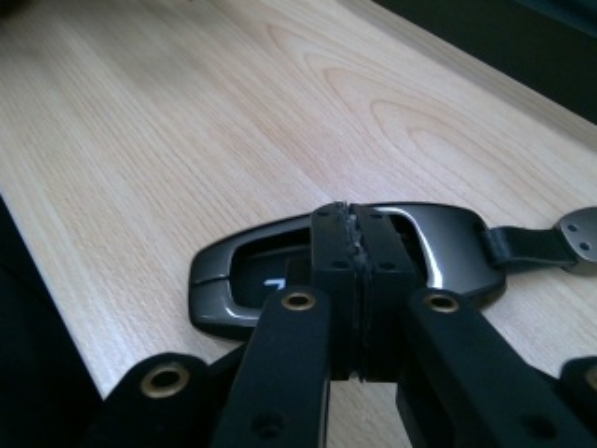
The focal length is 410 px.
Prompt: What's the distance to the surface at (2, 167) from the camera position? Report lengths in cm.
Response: Approx. 16.1 cm.

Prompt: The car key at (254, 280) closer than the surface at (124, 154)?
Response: Yes.

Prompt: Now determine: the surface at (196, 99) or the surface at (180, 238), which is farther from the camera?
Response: The surface at (196, 99).

